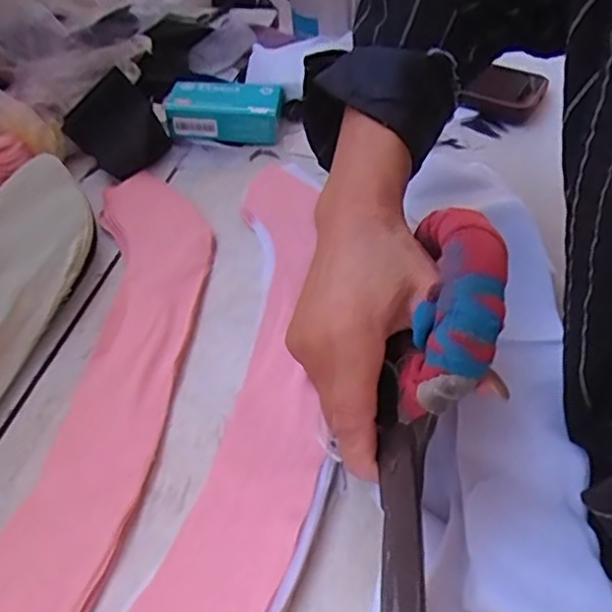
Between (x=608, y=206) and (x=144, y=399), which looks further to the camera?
(x=144, y=399)

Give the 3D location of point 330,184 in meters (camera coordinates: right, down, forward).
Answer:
(0.013, -0.066, 0.351)

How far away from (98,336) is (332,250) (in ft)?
0.670

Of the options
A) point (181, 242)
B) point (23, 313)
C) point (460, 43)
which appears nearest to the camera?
point (460, 43)

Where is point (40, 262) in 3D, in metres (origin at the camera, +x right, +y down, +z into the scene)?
(-0.186, -0.031, 0.452)

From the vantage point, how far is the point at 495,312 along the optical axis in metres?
0.270

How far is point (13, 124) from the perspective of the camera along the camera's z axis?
543 millimetres

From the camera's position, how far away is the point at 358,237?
31.4 cm

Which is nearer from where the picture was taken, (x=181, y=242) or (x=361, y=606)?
(x=361, y=606)

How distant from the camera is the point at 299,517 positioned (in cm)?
33.3

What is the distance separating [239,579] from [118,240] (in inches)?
11.79

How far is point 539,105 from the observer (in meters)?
0.603

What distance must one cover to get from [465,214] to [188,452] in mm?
208

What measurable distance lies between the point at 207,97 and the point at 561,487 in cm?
44.7

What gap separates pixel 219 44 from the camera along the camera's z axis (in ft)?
2.327

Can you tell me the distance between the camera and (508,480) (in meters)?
0.315

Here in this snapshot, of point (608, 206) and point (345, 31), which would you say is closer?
point (608, 206)

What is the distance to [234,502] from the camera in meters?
0.341

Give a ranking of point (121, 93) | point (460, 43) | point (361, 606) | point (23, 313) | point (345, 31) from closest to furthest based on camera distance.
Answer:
point (361, 606), point (460, 43), point (23, 313), point (121, 93), point (345, 31)

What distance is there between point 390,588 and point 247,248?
0.308 m

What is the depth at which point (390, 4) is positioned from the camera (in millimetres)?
376

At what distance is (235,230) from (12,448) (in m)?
0.227

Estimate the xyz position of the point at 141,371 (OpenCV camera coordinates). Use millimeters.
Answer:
(-106, 42, 416)
